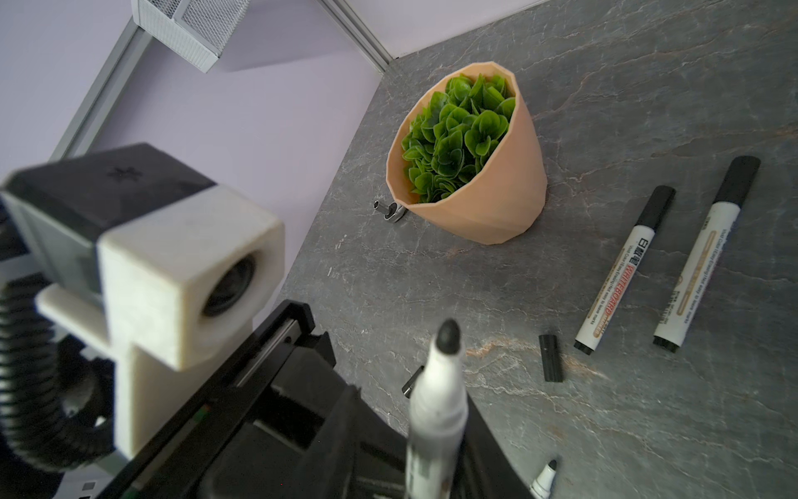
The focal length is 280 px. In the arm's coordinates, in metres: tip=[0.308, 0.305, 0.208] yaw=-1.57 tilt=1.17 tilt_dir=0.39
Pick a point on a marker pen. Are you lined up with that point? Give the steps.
Marker pen: at (588, 337)
Where the gripper would land if lowered vertically: (567, 411)
Gap right in the picture ≈ 0.032 m
Gap up in the picture ≈ 0.045 m
Picture right, in the arm's axes = (cos(yaw), sin(yaw)) = (cos(-1.57), sin(-1.57)) = (0.001, -1.000)
Picture up, in the arm's axes = (-sin(yaw), cos(yaw)) = (1.000, 0.001)
Move = gap right × picture right + gap up × picture up = 0.032 × (0.001, -1.000) + 0.045 × (1.000, 0.001) = (0.045, -0.032) m
New position = tip + move = (0.308, 0.305) + (0.045, -0.032) = (0.353, 0.273) m
Distance to move = √(0.045² + (-0.032)²) = 0.055 m
Lined up (within 0.02 m)? 0.055 ≥ 0.02, so no
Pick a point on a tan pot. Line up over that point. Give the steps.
Tan pot: at (488, 212)
Where the gripper would land if lowered vertically: (567, 411)
Gap right in the picture ≈ 0.001 m
Gap up in the picture ≈ 0.134 m
Picture right, in the arm's axes = (cos(yaw), sin(yaw)) = (cos(-1.57), sin(-1.57)) = (0.001, -1.000)
Picture up, in the arm's axes = (-sin(yaw), cos(yaw)) = (1.000, 0.001)
Move = gap right × picture right + gap up × picture up = 0.001 × (0.001, -1.000) + 0.134 × (1.000, 0.001) = (0.134, -0.001) m
New position = tip + move = (0.308, 0.305) + (0.134, -0.001) = (0.442, 0.304) m
Distance to move = √(0.134² + (-0.001)²) = 0.134 m
Lined up already (within 0.02 m)? 0.134 ≥ 0.02, so no
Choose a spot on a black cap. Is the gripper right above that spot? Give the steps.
Black cap: at (652, 215)
Where the gripper would land if lowered vertically: (567, 411)
Gap right in the picture ≈ 0.100 m
Gap up in the picture ≈ 0.121 m
Picture right, in the arm's axes = (cos(yaw), sin(yaw)) = (cos(-1.57), sin(-1.57)) = (0.001, -1.000)
Picture up, in the arm's axes = (-sin(yaw), cos(yaw)) = (1.000, 0.001)
Move = gap right × picture right + gap up × picture up = 0.100 × (0.001, -1.000) + 0.121 × (1.000, 0.001) = (0.121, -0.100) m
New position = tip + move = (0.308, 0.305) + (0.121, -0.100) = (0.429, 0.205) m
Distance to move = √(0.121² + (-0.100)²) = 0.157 m
Lined up (within 0.02 m)? 0.157 ≥ 0.02, so no
